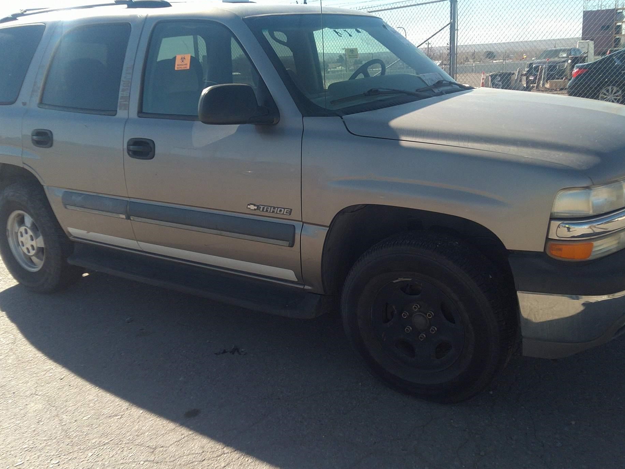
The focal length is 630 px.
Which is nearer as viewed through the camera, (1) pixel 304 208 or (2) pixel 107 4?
(1) pixel 304 208

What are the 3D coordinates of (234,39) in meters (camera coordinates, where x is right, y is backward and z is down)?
(-0.44, -3.51, -1.10)

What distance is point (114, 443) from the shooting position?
3037 mm

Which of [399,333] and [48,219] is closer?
[399,333]

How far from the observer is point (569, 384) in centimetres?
325

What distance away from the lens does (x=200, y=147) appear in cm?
353

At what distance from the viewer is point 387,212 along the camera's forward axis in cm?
315

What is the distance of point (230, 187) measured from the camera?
3.47 m

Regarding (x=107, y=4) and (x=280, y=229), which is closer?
(x=280, y=229)

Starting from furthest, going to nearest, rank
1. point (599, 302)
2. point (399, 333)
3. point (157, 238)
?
point (157, 238) → point (399, 333) → point (599, 302)

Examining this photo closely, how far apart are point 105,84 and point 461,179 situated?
8.18 feet

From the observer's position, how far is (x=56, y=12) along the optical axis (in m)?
4.69

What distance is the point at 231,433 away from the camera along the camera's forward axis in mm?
3051

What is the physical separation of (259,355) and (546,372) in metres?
1.64

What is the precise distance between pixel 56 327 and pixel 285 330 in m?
1.63

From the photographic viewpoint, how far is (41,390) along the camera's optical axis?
3.56m

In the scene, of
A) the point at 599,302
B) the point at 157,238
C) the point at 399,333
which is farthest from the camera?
the point at 157,238

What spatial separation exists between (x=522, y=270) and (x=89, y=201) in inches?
112

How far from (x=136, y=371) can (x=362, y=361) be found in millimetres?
1341

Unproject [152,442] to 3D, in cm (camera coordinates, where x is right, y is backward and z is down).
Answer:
(-76, -302, 99)

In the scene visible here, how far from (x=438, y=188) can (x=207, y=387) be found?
5.56ft

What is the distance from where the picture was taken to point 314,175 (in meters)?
3.15

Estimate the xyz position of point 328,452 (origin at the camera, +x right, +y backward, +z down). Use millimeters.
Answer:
(73, -2863, 989)
